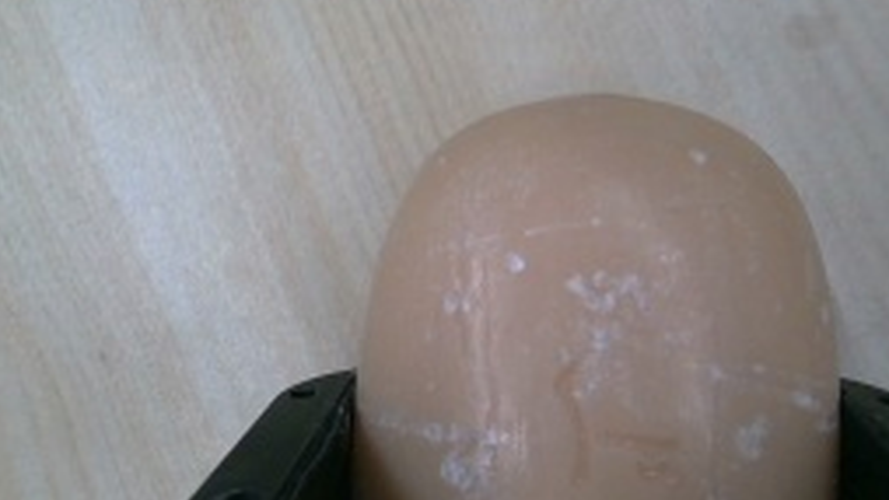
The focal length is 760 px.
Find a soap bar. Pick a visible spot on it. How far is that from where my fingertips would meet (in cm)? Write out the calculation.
Where the fingertips would meet: pixel (569, 425), depth ≈ 11.2 cm
Soap bar: pixel (596, 452), depth ≈ 6.8 cm
Forward = object depth - fingertip depth = 6.8 - 11.2 = -4.4 cm
Right of the fingertips ≈ -0.1 cm
Down from the fingertips ≈ -0.1 cm
Distance = √(forward² + right² + down²) = √((-4.4)² + (-0.1)² + (-0.1)²) = 4.4 cm
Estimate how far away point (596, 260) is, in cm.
6.8
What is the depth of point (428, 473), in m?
0.071
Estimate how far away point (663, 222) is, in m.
0.069
